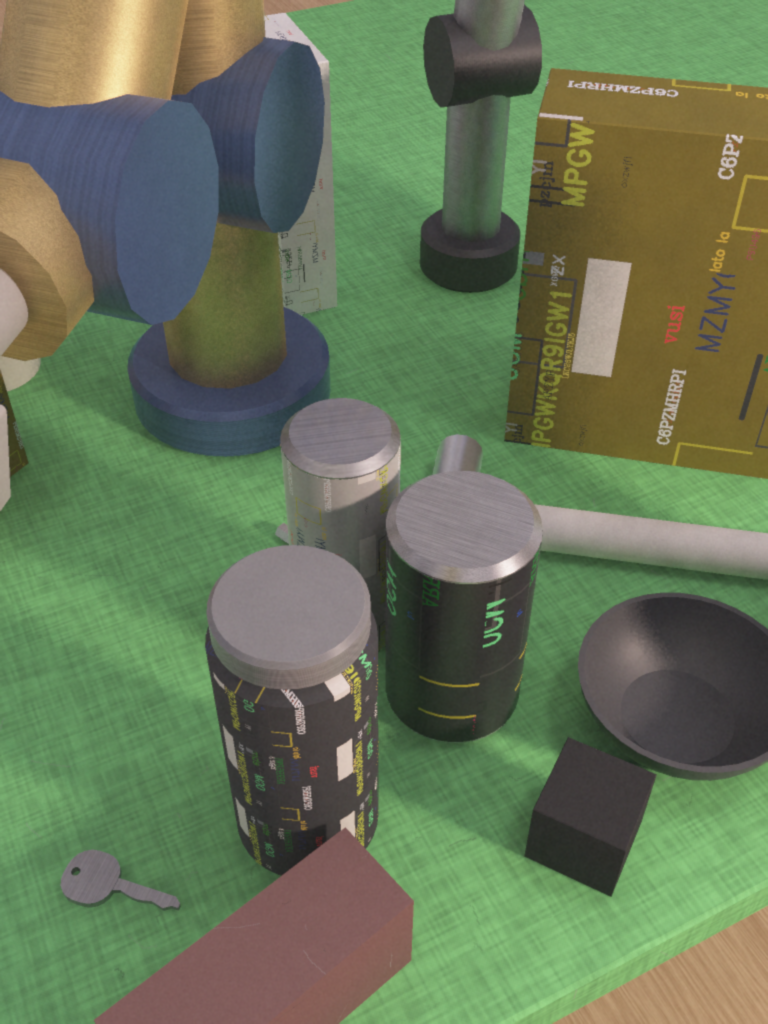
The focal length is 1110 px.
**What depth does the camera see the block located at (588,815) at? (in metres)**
0.456

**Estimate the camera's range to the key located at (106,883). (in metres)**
0.473

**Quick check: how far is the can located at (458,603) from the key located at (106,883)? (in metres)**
0.194

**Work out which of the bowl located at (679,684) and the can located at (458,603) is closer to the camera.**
can

